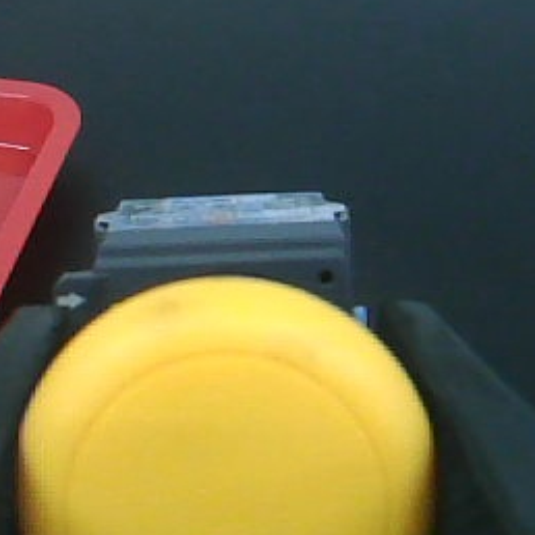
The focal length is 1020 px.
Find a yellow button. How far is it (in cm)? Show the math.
Position in the image: (229, 448)
Edge pixels: (21, 466), (432, 466)
Span in pixels = 432 - 21 = 411 px
Real span ≈ 3.6 cm
Distance from the camera = focal length × real span / span in pixels = 1020 × 3.6 / 411 = 8.9 cm
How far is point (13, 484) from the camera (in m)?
0.089
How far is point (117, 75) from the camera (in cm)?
63.0
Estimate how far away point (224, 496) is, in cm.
8.4
